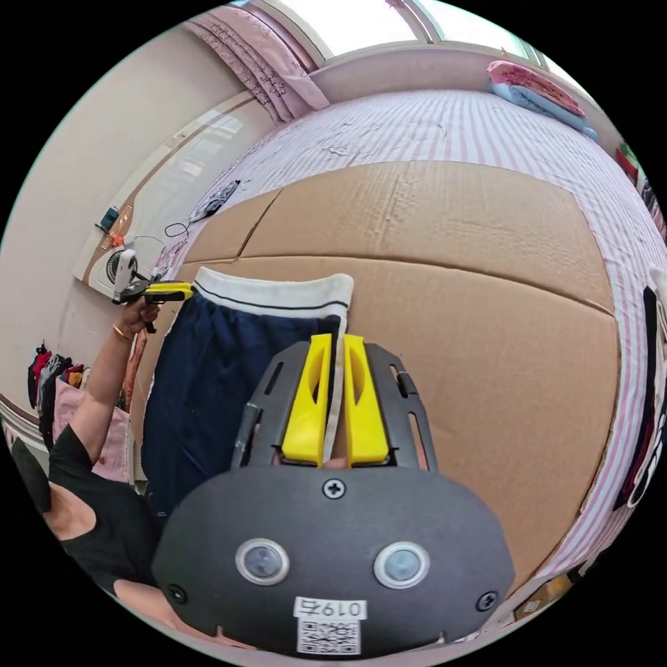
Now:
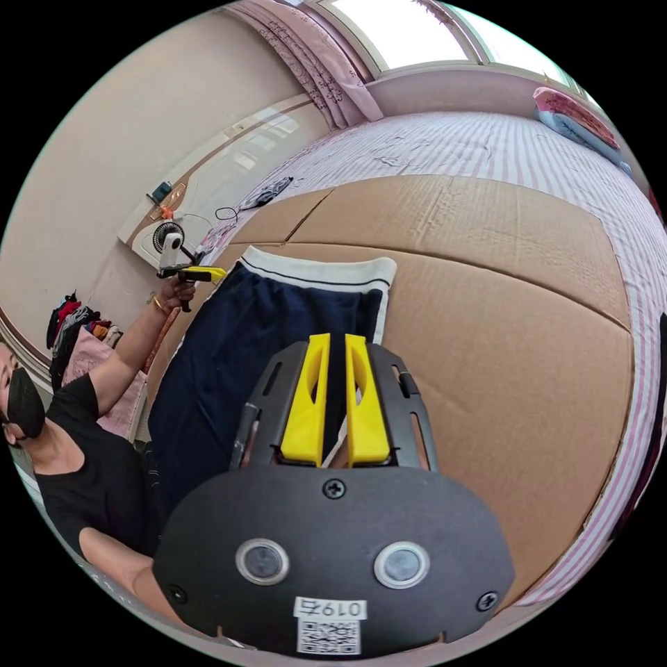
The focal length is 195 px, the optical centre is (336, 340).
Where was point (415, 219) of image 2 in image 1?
[371, 216]
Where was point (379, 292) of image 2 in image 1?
[337, 317]
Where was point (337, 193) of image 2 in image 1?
[285, 194]
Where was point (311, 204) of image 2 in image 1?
[260, 209]
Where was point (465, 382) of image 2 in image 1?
[445, 403]
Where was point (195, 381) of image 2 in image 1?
[175, 422]
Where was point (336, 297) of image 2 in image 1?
[292, 325]
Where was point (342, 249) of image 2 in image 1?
[297, 261]
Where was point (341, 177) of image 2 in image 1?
[289, 174]
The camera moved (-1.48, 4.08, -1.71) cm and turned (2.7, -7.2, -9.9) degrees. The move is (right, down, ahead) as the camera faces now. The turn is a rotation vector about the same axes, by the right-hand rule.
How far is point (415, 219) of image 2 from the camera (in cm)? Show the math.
Same point in image 1: (371, 216)
Lens distortion: too large to triangulate
Depth ≈ 26.6 cm
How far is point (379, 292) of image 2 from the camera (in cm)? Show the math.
Same point in image 1: (337, 317)
Lens distortion: small
Corrected for the turn = (337, 317) rotated by (-2.7, 7.2, 9.9) degrees = (365, 329)
Parallax in y = 329 - 292 = 37 px
Pixels from centre = 329 - 340 = -11 px
Depth = (focal length · move down - pixels from centre · move ahead) / parallax = (195 · 4.08 - (-11) · (-1.71)) / 37 = (795.6 - 18.81) / 37 = 776.79 / 37 = 21.0 cm
